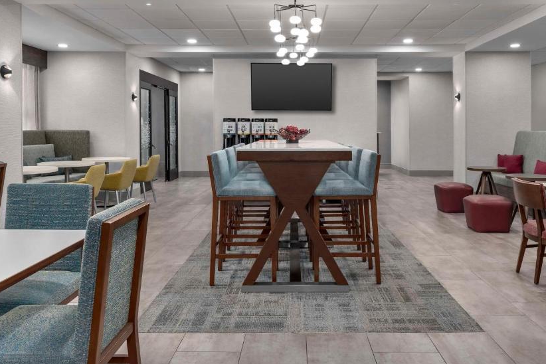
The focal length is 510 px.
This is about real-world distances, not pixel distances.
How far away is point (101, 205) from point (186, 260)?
4501 millimetres

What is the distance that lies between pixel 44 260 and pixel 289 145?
301 centimetres

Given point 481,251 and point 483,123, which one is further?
point 483,123

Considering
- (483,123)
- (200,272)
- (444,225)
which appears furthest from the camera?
(483,123)

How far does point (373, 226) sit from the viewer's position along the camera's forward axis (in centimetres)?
383

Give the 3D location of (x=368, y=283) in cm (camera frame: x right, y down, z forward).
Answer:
(74, 79, 396)

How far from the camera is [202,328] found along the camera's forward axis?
3.12 metres

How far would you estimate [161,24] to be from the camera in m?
7.67

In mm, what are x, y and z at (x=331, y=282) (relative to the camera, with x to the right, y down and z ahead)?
(434, 749, 3839)

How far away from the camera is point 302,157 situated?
11.4 ft

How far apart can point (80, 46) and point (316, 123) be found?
14.9 ft

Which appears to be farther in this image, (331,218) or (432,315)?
(331,218)

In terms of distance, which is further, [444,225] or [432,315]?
[444,225]

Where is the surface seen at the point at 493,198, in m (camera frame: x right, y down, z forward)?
(2.62, 0.20, 6.02)

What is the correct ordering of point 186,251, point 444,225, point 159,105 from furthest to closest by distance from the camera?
point 159,105, point 444,225, point 186,251

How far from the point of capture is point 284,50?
6.79 m

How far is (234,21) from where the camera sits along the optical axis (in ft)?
24.4

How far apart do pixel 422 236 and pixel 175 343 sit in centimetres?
370

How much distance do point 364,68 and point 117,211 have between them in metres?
9.10

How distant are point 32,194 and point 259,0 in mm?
3991

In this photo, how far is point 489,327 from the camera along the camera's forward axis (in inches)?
119

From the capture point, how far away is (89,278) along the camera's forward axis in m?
1.54

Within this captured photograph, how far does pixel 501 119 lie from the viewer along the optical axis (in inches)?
367
